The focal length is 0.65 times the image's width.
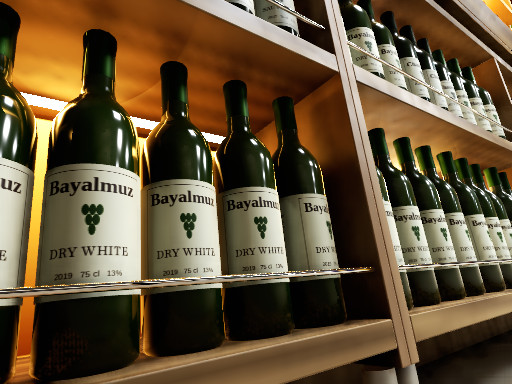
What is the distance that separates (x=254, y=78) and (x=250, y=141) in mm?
122

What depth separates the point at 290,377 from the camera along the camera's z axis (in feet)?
0.895

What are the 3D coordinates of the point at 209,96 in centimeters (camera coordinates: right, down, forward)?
(-6.7, -13.8, 48.7)

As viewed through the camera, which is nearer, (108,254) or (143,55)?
(108,254)

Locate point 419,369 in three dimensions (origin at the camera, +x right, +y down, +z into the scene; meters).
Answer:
(0.399, 0.433, 0.824)

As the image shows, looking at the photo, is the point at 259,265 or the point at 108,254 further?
the point at 259,265

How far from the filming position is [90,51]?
1.047ft

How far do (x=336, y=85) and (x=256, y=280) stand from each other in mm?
305

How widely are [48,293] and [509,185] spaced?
1110 millimetres

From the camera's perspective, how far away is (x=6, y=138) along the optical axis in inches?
9.62

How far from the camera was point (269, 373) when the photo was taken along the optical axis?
0.862 feet

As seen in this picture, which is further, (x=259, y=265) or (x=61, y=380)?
(x=259, y=265)

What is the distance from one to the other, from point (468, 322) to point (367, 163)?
26.4cm

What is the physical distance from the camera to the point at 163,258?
29.3 cm

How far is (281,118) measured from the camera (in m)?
0.463

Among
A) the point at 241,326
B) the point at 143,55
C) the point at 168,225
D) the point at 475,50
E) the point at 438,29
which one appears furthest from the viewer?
the point at 475,50

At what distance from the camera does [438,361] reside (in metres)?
0.882

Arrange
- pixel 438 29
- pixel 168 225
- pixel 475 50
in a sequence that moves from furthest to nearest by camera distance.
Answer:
pixel 475 50 > pixel 438 29 > pixel 168 225

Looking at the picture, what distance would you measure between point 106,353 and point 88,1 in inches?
12.15

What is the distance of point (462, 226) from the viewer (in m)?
0.628

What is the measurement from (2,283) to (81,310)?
0.172 ft

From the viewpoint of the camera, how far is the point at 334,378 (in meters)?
0.681

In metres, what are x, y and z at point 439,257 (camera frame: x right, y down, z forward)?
(0.302, 0.108, 0.557)
